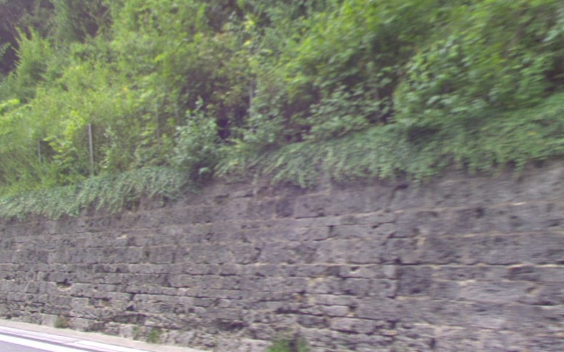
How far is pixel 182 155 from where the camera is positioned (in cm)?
1030

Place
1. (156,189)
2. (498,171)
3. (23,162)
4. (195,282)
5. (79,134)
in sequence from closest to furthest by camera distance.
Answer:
(498,171) < (195,282) < (156,189) < (79,134) < (23,162)

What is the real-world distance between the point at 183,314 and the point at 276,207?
230 cm

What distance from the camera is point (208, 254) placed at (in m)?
9.29

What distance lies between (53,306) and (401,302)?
825cm

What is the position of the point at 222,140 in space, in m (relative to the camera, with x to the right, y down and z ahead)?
(-0.94, -0.55, 9.97)

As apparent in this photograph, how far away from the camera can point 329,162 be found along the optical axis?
8.11m

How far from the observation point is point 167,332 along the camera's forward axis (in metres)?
9.40

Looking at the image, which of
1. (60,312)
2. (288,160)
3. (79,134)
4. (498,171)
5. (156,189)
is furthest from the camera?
(79,134)

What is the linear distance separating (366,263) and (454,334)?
1428 mm

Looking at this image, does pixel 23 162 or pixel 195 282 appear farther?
pixel 23 162

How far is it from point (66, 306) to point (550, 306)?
9422 millimetres

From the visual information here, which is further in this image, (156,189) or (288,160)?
(156,189)

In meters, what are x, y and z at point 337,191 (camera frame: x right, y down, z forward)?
(0.73, 0.21, 7.89)

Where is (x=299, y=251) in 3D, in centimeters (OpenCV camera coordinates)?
(24, 98, 802)

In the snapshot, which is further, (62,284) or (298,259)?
(62,284)

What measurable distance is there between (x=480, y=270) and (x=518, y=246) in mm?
453

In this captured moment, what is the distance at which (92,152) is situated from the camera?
1387 centimetres

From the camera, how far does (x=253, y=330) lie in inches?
323

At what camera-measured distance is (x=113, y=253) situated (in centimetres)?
1130

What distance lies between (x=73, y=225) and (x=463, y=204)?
891 cm

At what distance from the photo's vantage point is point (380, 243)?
7.06 metres

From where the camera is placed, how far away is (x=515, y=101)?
6732mm
